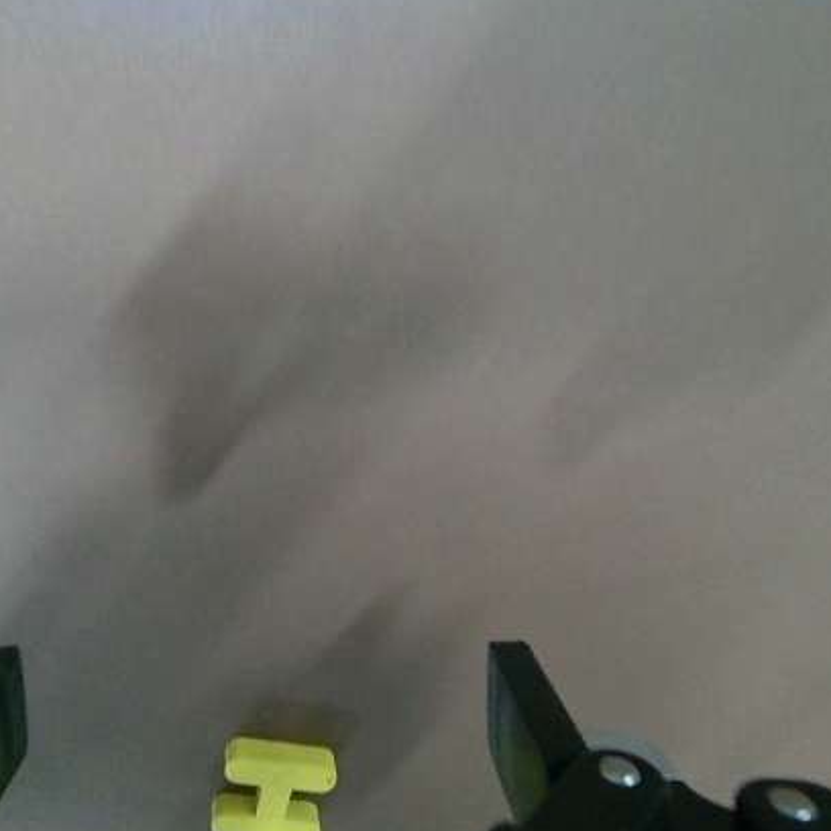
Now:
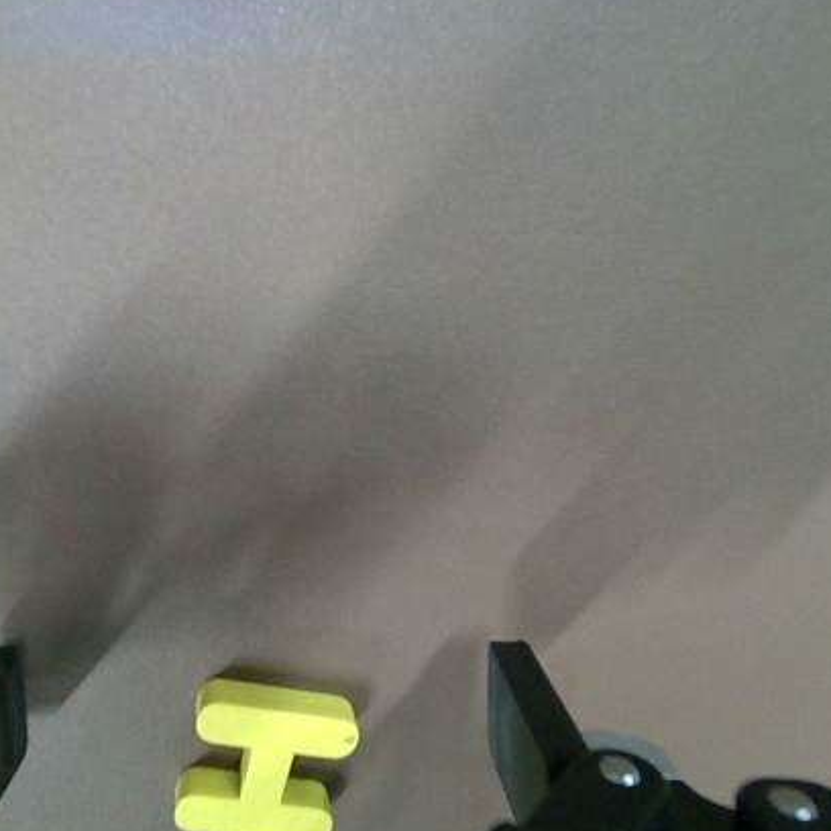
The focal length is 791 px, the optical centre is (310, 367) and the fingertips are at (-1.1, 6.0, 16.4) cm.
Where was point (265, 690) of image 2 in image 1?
[273, 746]
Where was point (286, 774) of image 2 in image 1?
[287, 800]
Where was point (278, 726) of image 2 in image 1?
[281, 772]
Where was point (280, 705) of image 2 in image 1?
[283, 758]
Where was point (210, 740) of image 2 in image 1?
[234, 781]
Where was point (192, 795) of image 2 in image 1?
[223, 814]
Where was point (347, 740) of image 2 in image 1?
[328, 781]
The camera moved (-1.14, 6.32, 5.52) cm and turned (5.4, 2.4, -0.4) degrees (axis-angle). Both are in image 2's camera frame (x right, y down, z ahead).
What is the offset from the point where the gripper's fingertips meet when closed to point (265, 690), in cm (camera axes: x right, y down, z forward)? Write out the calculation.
In image 1: (273, 746)
Lens distortion: small
Corrected for the turn = (273, 746) rotated by (-5.4, -2.4, 0.4) degrees = (234, 843)
Parallax in y = 843 − 690 = 153 px
Pixels from centre = 843 − 367 = 476 px
Depth = (focal length × move down − pixels from centre × move ahead) ÷ parallax = (791 × 6.32 − 476 × 5.52) ÷ 153 = (4999.12 − 2627.52) ÷ 153 = 2371.6 ÷ 153 = 15.5 cm
Right of the camera = (x − centre x) × depth ÷ focal length = (265 − 310) × 15.5 ÷ 791 = -0.9 cm
Down from the camera = (y − centre y) × depth ÷ focal length = (690 − 367) × 15.5 ÷ 791 = 6.3 cm
Offset = (right, down, depth) − fingertips = (-0.9, 6.3, 15.5) − (-1.1, 6.0, 16.4) = (0.2, 0.3, -0.9) cm
Would closing now pinch that exact spot? yes
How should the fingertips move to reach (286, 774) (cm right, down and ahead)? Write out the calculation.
In image 1: (287, 800)
Lens distortion: small
Corrected for the turn = (287, 800) rotated by (-5.4, -2.4, 0.4) degrees = (248, 903)
Parallax in y = 903 − 774 = 129 px
Pixels from centre = 903 − 367 = 536 px
Depth = (focal length × move down − pixels from centre × move ahead) ÷ parallax = (791 × 6.32 − 536 × 5.52) ÷ 129 = (4999.12 − 2958.72) ÷ 129 = 2040.4 ÷ 129 = 15.8 cm
Right of the camera = (x − centre x) × depth ÷ focal length = (286 − 310) × 15.8 ÷ 791 = -0.5 cm
Down from the camera = (y − centre y) × depth ÷ focal length = (774 − 367) × 15.8 ÷ 791 = 8.1 cm
Offset = (right, down, depth) − fingertips = (-0.5, 8.1, 15.8) − (-1.1, 6.0, 16.4) = (0.6, 2.1, -0.6) cm
Would closing now pinch that exact spot? no
